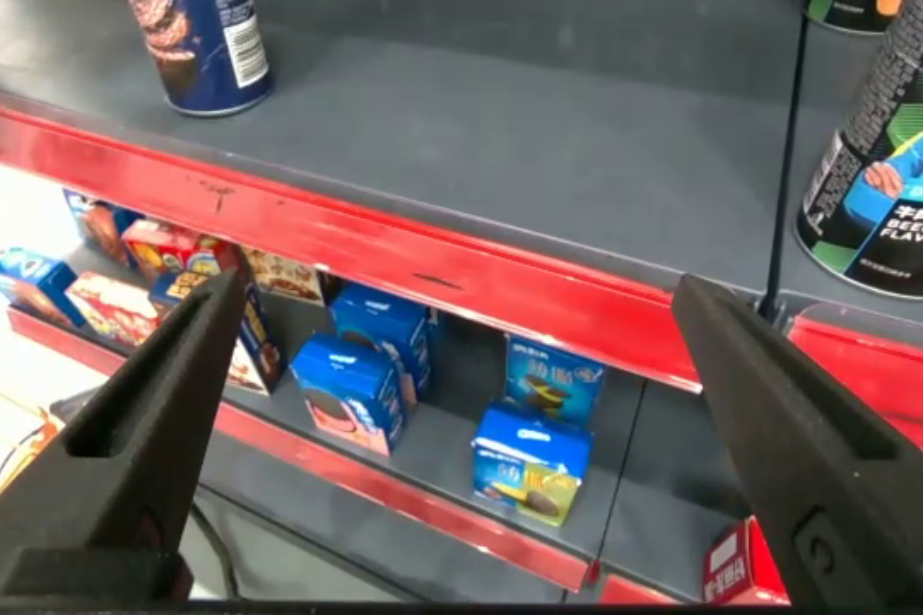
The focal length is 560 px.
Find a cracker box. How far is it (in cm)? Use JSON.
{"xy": [530, 462], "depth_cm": 47.6}
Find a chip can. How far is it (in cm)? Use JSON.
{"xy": [204, 41], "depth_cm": 29.7}
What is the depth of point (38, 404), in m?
1.308
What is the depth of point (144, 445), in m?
0.078
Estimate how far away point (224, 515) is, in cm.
96.9
